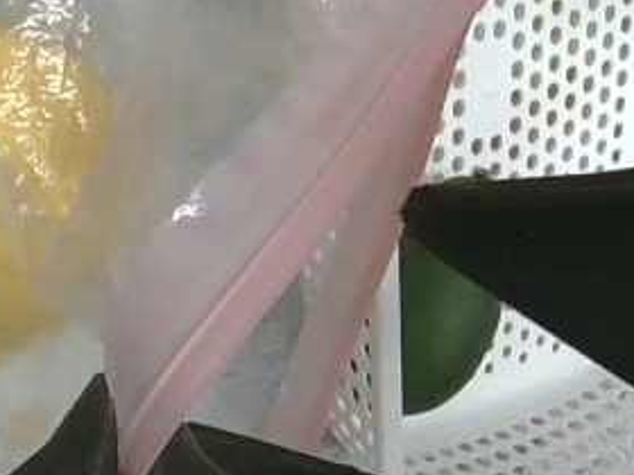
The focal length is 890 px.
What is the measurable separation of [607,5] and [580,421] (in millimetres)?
190

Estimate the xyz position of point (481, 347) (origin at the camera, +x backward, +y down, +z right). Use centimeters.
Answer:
(-35.5, 4.2, 6.1)

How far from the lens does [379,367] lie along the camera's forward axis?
0.290 metres

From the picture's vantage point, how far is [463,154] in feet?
1.315

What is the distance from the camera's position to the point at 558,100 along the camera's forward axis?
16.70 inches

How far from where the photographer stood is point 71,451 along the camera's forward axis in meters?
0.101

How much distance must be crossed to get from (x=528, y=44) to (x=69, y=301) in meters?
0.226

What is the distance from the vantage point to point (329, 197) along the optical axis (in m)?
0.130

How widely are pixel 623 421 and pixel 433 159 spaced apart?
16.2 centimetres

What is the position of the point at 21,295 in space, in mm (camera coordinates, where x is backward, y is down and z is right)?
(-301, 20, -104)

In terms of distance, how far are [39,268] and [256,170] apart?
18.9 cm

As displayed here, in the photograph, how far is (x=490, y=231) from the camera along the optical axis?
199mm

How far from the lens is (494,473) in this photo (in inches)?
15.96

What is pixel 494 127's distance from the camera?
40.7 centimetres

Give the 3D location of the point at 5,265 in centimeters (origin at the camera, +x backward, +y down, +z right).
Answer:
(-29.5, 0.9, -10.7)

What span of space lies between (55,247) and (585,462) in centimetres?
25.9

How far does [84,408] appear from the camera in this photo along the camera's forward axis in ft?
0.392

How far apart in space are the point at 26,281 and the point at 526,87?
0.233 metres
